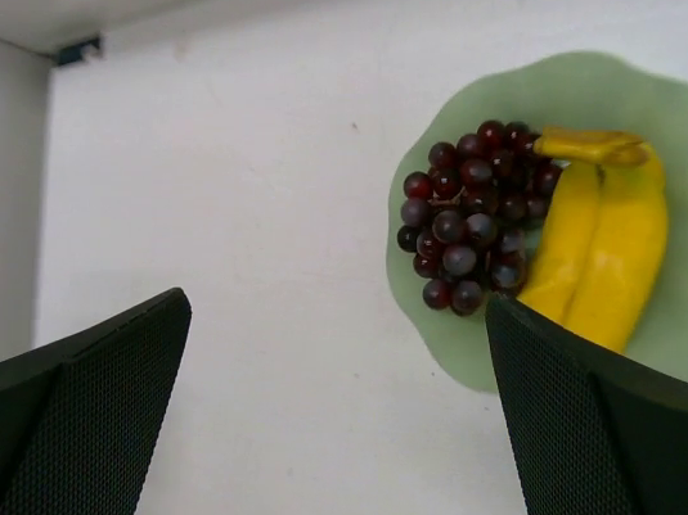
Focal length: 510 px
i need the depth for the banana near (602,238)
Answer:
0.309 m
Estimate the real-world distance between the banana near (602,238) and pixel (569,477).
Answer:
0.253 m
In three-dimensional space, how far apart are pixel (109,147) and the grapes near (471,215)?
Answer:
0.555 m
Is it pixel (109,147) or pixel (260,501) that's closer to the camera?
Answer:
pixel (260,501)
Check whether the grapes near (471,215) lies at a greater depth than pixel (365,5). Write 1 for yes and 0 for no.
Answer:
0
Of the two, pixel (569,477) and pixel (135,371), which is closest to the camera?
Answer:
pixel (569,477)
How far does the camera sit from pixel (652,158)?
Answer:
0.298 m
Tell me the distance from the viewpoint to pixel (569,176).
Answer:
0.321 m
